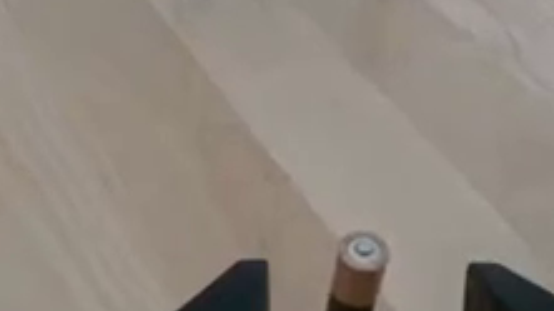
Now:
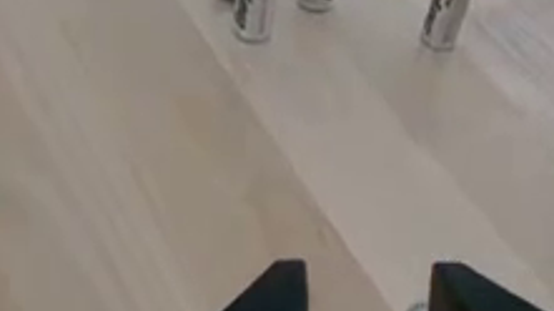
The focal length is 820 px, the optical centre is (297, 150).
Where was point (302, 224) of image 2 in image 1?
[252, 173]
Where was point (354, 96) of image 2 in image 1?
[299, 38]
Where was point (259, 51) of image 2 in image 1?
[201, 1]
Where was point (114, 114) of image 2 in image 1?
[56, 78]
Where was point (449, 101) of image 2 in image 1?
[396, 34]
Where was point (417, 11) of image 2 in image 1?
out of view
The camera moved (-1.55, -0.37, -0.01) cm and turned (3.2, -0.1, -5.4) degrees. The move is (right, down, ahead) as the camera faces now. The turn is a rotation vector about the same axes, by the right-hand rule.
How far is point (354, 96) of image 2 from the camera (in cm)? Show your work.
In image 1: (299, 38)
Lens distortion: small
Corrected for the turn = (299, 38) rotated by (-3.2, 0.1, 5.4) degrees = (309, 85)
Parallax in x = 309 − 354 = -45 px
Pixels from centre = 309 − 297 = 12 px
Depth = (focal length × move right − pixels from centre × move ahead) / parallax = (820 × (-1.55) − 12 × (-0.01)) / (-45) = (-1271 − (-0.12)) / (-45) = -1270.88 / (-45) = 28.2 cm
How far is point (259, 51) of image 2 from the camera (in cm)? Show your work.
In image 1: (201, 1)
Lens distortion: small
Corrected for the turn = (201, 1) rotated by (-3.2, 0.1, 5.4) degrees = (215, 40)
Parallax in x = 215 − 259 = -44 px
Pixels from centre = 215 − 297 = -82 px
Depth = (focal length × move right − pixels from centre × move ahead) / parallax = (820 × (-1.55) − (-82) × (-0.01)) / (-44) = (-1271 − 0.82) / (-44) = -1271.82 / (-44) = 28.9 cm
